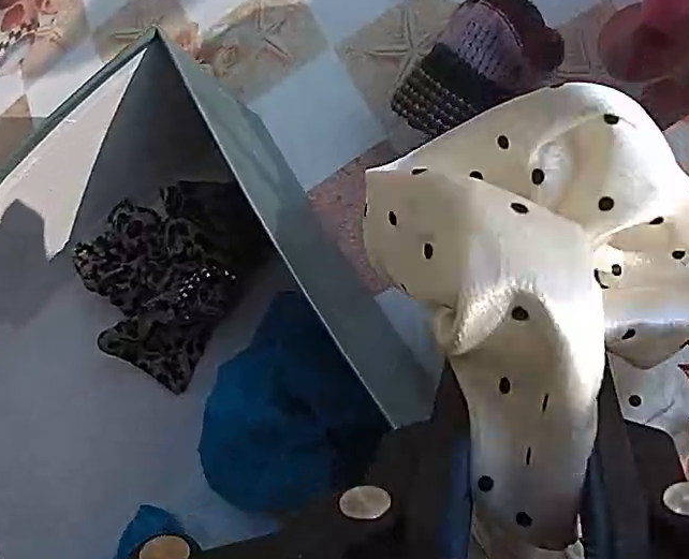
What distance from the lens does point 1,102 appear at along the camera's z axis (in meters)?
0.423

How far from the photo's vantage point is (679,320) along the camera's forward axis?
102 mm

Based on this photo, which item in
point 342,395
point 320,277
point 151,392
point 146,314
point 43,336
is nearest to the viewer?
point 320,277

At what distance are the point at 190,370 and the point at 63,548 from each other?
11.8 centimetres

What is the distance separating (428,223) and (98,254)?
0.269 m

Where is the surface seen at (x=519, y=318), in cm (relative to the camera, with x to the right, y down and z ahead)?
(2.3, 0.5, 8.5)

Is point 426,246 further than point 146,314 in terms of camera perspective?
No

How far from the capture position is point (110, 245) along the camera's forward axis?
0.324m

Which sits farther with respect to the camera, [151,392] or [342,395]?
[151,392]

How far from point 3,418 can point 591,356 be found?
0.328 m

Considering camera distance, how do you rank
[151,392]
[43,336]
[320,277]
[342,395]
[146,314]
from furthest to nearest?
1. [43,336]
2. [151,392]
3. [146,314]
4. [342,395]
5. [320,277]

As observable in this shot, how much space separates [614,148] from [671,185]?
13mm

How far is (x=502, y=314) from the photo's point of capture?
87 millimetres

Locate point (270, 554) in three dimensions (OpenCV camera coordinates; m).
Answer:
(-0.011, 0.035, 0.080)

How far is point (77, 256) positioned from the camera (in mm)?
327

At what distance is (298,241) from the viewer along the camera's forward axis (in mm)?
250

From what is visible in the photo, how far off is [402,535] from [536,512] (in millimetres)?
23

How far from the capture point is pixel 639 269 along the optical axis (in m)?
0.099

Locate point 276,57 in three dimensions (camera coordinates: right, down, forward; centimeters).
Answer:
(-4.1, -11.9, 34.8)

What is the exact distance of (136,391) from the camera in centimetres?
34.5

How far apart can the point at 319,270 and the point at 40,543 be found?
20.0 cm

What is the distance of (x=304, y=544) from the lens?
76 mm

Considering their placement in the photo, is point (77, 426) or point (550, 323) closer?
point (550, 323)
